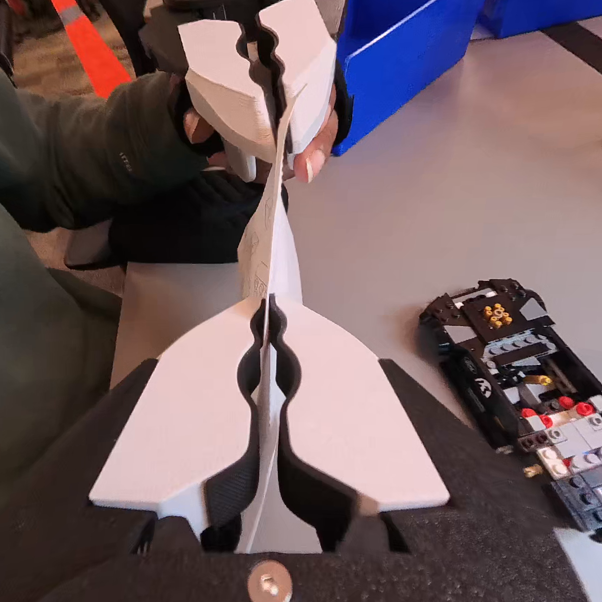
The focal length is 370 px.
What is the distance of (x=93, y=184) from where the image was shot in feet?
1.15

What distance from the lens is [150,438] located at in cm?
7.1

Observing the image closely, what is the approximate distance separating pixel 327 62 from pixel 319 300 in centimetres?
19.0

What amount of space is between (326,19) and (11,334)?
261 mm

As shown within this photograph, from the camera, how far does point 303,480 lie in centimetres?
6.8

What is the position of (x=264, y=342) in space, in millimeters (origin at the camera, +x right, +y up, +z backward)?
(-13, -14, -124)

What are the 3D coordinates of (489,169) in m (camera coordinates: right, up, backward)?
(0.184, 0.128, -0.400)

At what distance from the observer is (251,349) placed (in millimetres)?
99

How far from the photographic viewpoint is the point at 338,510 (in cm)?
6.6

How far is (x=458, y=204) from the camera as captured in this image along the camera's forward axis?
37.5 centimetres

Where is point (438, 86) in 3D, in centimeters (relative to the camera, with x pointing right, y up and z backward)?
(17.0, 26.8, -51.0)

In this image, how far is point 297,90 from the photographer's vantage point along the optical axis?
0.461 feet

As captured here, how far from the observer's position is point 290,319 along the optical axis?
112 millimetres

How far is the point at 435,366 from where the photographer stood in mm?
273

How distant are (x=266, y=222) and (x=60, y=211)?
340 millimetres

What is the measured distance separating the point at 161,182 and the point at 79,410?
21.1 centimetres
